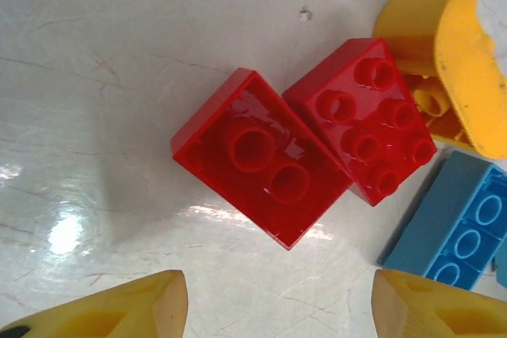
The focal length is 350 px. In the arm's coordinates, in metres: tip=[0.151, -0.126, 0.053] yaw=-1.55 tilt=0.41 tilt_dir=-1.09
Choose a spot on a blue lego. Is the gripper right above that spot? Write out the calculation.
Blue lego: pixel (473, 204)
Going straight down, the gripper lands at: (239, 225)
Error right in the image ~ 0.089 m
Error up in the image ~ 0.003 m
Image right, in the arm's axes = (cos(yaw), sin(yaw)) = (cos(-1.55), sin(-1.55)) = (0.021, -1.000)
Image up, in the arm's axes = (-sin(yaw), cos(yaw)) = (1.000, 0.021)
Move = error right * image right + error up * image up = 0.089 * (0.021, -1.000) + 0.003 * (1.000, 0.021) = (0.005, -0.089) m
New position = tip + move = (0.151, -0.126) + (0.005, -0.089) = (0.156, -0.215) m
Length of the move = sqrt(0.005**2 + (-0.089)**2) = 0.089 m
Lined up (within 0.02 m)? 0.089 >= 0.02, so no
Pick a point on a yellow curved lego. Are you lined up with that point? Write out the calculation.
Yellow curved lego: pixel (440, 46)
Going straight down, the gripper lands at: (239, 225)
Error right in the image ~ 0.051 m
Error up in the image ~ 0.063 m
Image right, in the arm's axes = (cos(yaw), sin(yaw)) = (cos(-1.55), sin(-1.55)) = (0.021, -1.000)
Image up, in the arm's axes = (-sin(yaw), cos(yaw)) = (1.000, 0.021)
Move = error right * image right + error up * image up = 0.051 * (0.021, -1.000) + 0.063 * (1.000, 0.021) = (0.064, -0.050) m
New position = tip + move = (0.151, -0.126) + (0.064, -0.050) = (0.215, -0.176) m
Length of the move = sqrt(0.064**2 + (-0.050)**2) = 0.081 m
Lined up (within 0.02 m)? 0.081 >= 0.02, so no
